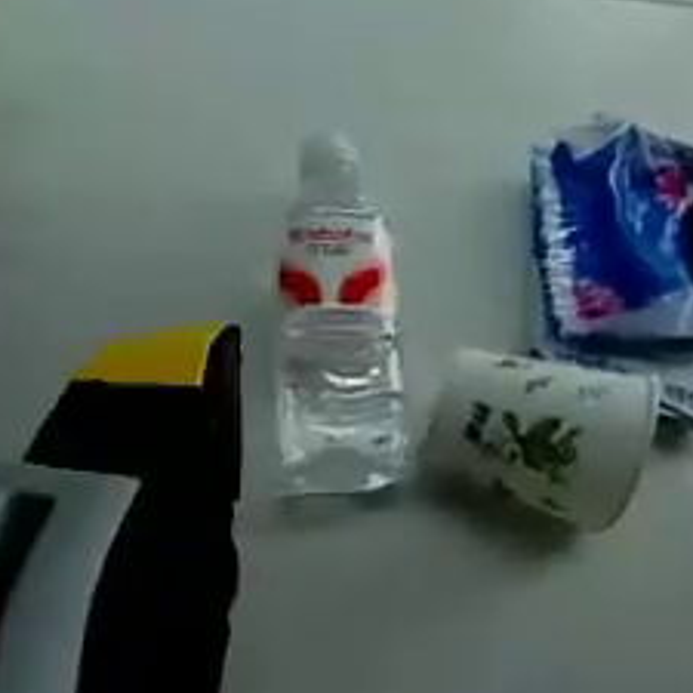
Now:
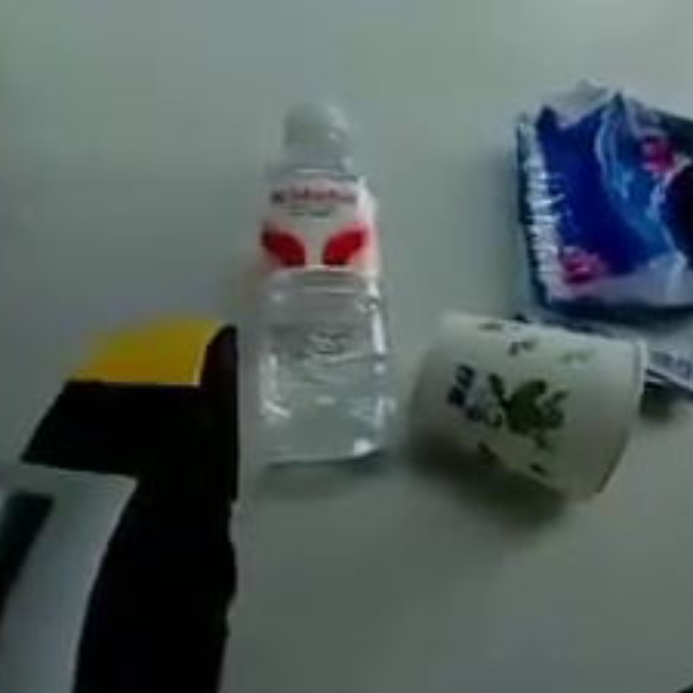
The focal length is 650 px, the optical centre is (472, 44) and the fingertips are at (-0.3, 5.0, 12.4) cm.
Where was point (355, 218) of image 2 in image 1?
[371, 256]
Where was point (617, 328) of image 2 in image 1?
[631, 362]
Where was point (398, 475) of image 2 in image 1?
[412, 508]
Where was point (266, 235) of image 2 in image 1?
[283, 273]
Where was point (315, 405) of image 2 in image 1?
[331, 440]
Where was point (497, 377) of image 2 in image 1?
[512, 414]
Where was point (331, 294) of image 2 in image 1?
[347, 331]
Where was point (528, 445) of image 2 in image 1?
[541, 479]
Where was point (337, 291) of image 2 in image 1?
[353, 328]
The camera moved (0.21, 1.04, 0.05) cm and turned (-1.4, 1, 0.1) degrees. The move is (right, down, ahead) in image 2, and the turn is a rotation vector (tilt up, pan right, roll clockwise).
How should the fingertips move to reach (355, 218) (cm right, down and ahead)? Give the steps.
Same point in image 1: (371, 256)
Lens distortion: too large to triangulate
Depth by eye ≈ 26.1 cm
Right of the camera ≈ -4.9 cm
Down from the camera ≈ 7.3 cm
From the fingertips = (right, down, depth) - fingertips = (-4.9, 7.3, 26.1) - (-0.3, 5.0, 12.4) = (-4.6, 2.3, 13.7) cm
Between the fingers? no
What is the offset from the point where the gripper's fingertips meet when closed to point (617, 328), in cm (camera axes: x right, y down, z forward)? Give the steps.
Same point in image 1: (631, 362)
Lens distortion: too large to triangulate
Depth by eye ≈ 29.7 cm
Right of the camera ≈ 7.2 cm
Down from the camera ≈ 14.2 cm
From the fingertips = (right, down, depth) - fingertips = (7.2, 14.2, 29.7) - (-0.3, 5.0, 12.4) = (7.5, 9.2, 17.3) cm
Between the fingers? no
